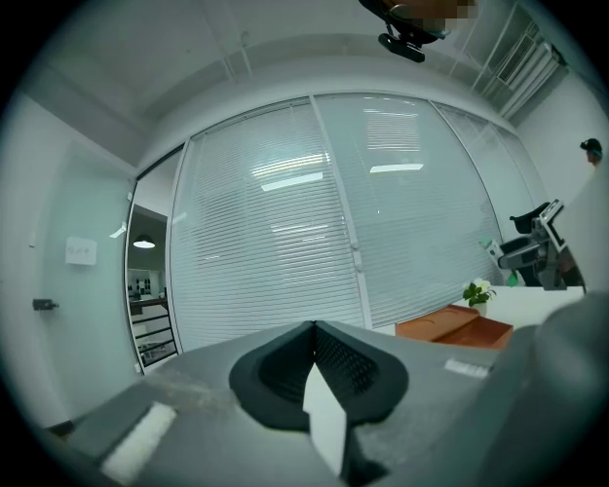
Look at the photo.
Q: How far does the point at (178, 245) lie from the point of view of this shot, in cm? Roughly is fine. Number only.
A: 75
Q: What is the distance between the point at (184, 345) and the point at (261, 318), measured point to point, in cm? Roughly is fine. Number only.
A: 59
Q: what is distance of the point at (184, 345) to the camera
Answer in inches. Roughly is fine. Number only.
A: 25
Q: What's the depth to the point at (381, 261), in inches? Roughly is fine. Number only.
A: 24
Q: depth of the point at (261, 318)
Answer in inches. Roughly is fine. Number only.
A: 24
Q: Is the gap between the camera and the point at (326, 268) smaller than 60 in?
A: Yes.
